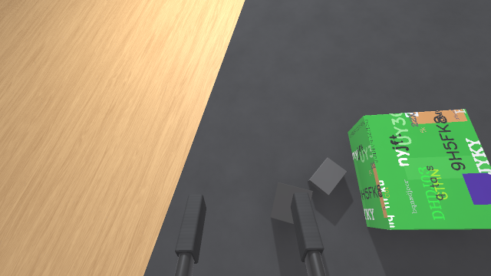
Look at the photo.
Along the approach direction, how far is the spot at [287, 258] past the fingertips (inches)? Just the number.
1.3
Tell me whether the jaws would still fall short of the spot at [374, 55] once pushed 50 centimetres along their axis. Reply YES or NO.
NO
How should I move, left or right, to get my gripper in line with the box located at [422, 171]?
right
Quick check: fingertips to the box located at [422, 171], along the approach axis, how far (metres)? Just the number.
0.080
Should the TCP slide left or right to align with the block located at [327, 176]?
right
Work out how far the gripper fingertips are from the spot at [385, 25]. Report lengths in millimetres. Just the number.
425
